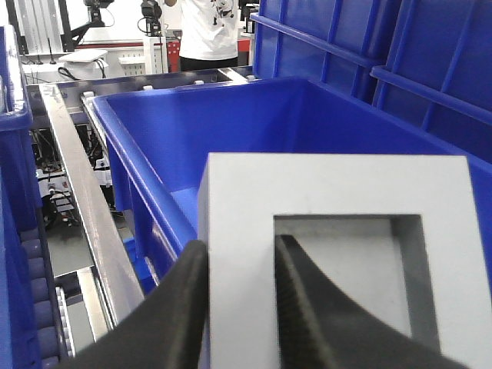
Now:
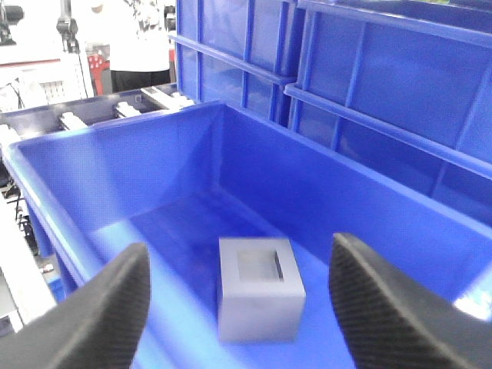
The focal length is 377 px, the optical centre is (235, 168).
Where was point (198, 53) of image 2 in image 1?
[279, 35]
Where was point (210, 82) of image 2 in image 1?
[287, 65]
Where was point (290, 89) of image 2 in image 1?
[377, 71]
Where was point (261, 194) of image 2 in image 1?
hidden
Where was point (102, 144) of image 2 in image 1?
[183, 105]
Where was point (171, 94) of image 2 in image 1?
[246, 76]
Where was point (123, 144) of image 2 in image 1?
[201, 109]
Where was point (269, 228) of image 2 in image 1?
hidden
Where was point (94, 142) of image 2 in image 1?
[175, 103]
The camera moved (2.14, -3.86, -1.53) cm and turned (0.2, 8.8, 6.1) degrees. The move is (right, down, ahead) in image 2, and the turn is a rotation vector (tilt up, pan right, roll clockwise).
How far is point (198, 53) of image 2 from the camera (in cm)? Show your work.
Match in image 1: (279, 35)
Lens distortion: small
Corrected for the turn = (279, 35) rotated by (-0.2, -8.8, -6.1) degrees = (207, 36)
Disparity in y = 36 - 53 = -17 px
Pixels from centre = 36 - 168 = -132 px
Depth = (focal length * move down - pixels from centre * move ahead) / disparity = (377 * (-3.86) - (-132) * (-1.53)) / (-17) = (-1455.22 - 201.96) / (-17) = -1657.18 / (-17) = 97.5 cm
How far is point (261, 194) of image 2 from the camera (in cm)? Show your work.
Match in image 1: hidden, so can't triangulate
Depth by eye: about 62.0 cm
